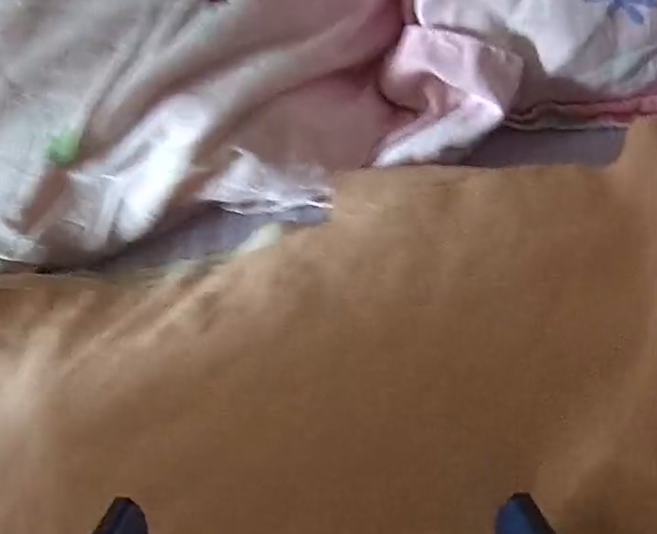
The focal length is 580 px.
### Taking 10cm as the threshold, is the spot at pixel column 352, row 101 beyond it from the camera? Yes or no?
yes

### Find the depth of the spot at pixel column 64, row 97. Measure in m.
0.229m

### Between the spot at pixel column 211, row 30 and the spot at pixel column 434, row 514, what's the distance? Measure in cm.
19.2cm

